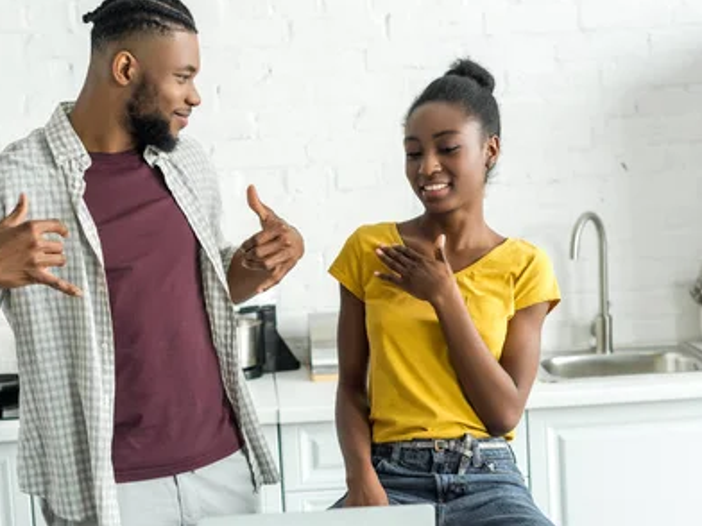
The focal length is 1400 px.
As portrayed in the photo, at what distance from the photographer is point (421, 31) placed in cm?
377

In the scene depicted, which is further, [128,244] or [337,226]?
[337,226]

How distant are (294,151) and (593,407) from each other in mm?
1066

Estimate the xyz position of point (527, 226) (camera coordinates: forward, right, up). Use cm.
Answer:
(387, 49, 10)

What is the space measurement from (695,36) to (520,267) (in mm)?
1613

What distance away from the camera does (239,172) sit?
3780mm

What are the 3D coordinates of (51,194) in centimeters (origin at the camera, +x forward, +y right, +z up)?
(233, -50, 12)

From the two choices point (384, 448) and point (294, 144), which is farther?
point (294, 144)

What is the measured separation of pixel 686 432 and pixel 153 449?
161 cm

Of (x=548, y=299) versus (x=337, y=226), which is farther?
(x=337, y=226)

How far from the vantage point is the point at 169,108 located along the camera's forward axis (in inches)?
93.2

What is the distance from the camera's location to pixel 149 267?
2373 mm

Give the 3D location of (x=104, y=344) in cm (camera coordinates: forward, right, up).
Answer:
(230, -41, -13)

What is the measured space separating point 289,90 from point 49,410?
1.67 m

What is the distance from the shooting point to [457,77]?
2582 mm

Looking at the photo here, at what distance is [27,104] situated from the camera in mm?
3710

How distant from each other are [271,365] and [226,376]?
125 cm

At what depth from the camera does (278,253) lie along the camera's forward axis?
7.73ft

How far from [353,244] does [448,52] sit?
135cm

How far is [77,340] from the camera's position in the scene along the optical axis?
90.3 inches

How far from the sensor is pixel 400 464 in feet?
7.86
